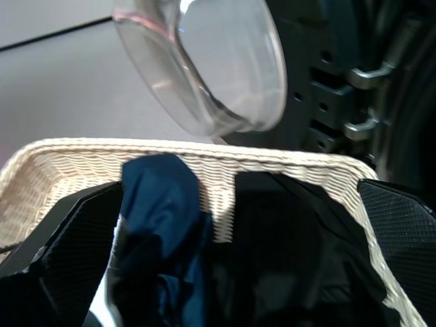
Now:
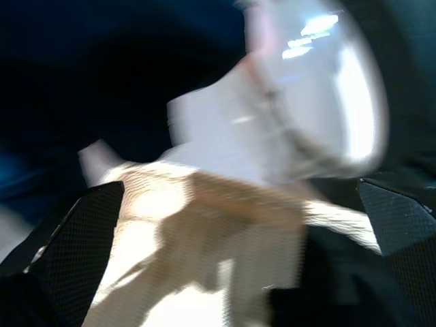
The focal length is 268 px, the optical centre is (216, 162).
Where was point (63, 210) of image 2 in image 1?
on the gripper
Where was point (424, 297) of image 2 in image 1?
on the gripper
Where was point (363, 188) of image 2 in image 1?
on the gripper
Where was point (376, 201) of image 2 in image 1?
on the gripper
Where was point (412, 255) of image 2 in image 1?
on the gripper
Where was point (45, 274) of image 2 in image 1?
on the gripper
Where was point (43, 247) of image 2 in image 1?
on the gripper
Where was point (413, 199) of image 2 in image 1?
on the gripper
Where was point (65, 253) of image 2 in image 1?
on the gripper
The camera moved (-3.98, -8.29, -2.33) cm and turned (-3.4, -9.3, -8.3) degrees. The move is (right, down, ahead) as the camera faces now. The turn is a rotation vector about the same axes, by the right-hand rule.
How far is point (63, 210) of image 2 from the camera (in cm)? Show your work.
Match in image 1: it moves with the camera, so can't triangulate
Estimated depth ≈ 7.6 cm
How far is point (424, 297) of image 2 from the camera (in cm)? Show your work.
Match in image 1: it moves with the camera, so can't triangulate
Estimated depth ≈ 7.4 cm
